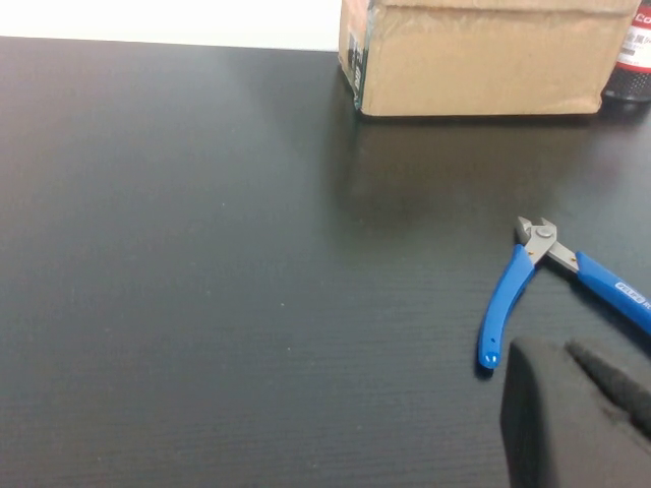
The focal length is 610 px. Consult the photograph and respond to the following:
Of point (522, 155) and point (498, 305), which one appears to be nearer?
point (498, 305)

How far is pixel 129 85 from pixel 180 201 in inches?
7.07

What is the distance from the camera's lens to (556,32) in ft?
1.452

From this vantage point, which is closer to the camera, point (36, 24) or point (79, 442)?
point (79, 442)

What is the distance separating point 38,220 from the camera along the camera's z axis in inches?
14.03

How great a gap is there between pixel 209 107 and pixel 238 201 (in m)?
0.135

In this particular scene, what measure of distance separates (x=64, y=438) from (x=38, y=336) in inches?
2.42

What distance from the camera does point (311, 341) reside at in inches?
11.52

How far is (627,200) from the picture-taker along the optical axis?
0.399 m

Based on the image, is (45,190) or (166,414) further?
(45,190)

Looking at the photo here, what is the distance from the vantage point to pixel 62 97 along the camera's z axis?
0.483 m

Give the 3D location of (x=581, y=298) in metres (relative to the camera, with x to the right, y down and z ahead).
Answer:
(0.138, 0.025, 0.328)

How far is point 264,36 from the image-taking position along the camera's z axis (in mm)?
596

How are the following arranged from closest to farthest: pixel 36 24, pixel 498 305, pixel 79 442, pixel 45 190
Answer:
pixel 79 442, pixel 498 305, pixel 45 190, pixel 36 24

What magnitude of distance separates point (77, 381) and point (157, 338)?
0.039m

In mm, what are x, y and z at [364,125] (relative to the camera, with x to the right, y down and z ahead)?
(33, -97, 469)

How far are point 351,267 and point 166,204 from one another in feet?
0.402

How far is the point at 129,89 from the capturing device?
49.8cm

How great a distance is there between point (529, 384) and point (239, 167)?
0.338 m

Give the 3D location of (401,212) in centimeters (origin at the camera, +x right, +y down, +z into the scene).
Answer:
(4.9, -2.4, 37.9)

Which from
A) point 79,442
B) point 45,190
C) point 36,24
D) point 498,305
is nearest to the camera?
point 79,442

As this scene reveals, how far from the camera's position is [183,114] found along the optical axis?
0.469 m

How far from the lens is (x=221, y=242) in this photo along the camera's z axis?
34.7 centimetres
